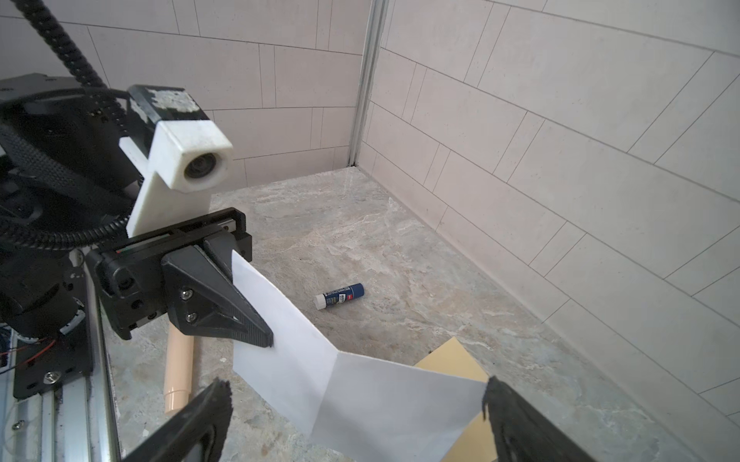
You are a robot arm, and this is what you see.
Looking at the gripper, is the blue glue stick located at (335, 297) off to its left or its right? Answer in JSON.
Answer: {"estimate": "left"}
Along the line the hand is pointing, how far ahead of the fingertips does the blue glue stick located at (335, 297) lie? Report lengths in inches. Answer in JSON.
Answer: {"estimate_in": 13.4}
